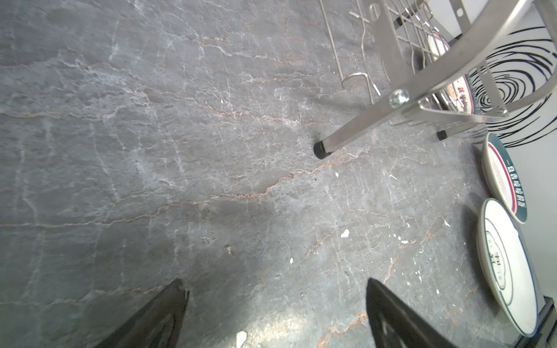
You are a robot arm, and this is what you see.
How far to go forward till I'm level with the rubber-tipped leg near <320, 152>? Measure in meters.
Something like 0.117 m.
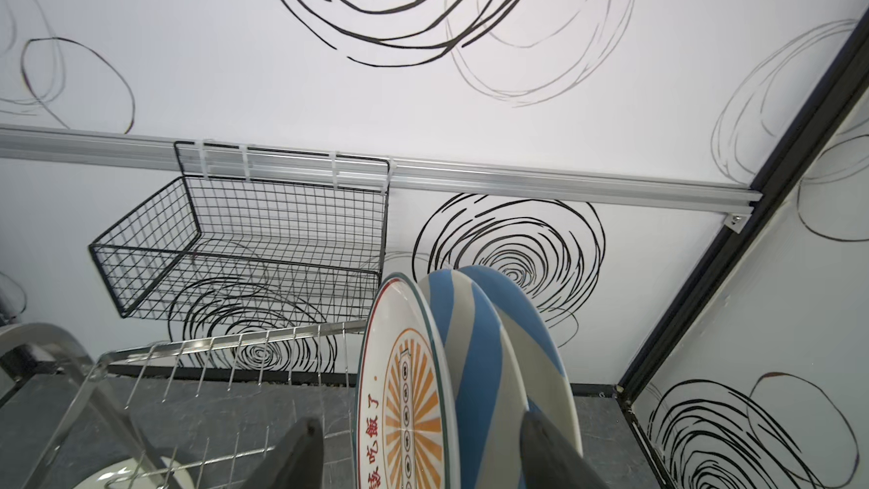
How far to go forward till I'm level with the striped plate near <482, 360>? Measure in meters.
Something like 0.073 m.
